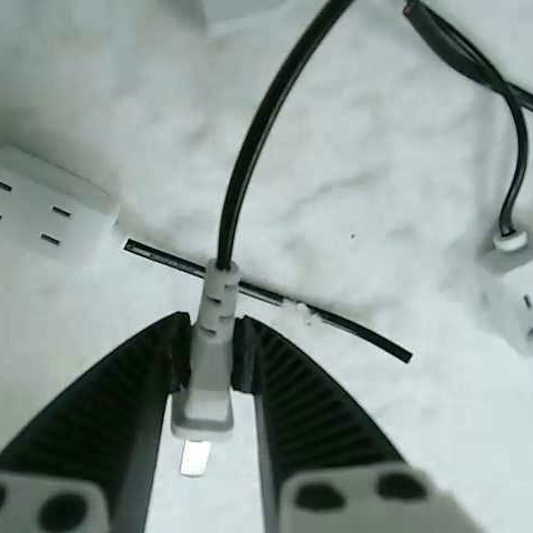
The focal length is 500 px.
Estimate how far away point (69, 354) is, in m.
0.227
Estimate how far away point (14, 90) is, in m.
0.185
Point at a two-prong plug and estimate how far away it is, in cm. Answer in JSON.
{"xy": [204, 379], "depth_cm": 12.6}
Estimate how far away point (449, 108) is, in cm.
18.8
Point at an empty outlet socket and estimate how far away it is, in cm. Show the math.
Location: (40, 204)
Edge pixels: (26, 246), (60, 169)
Span in pixels = √((60 - 26)² + (246 - 169)²) = 84 px
Real span ≈ 3.3 cm
Depth = focal length · real span / span in pixels = 500 · 3.3 / 84 = 19.6 cm
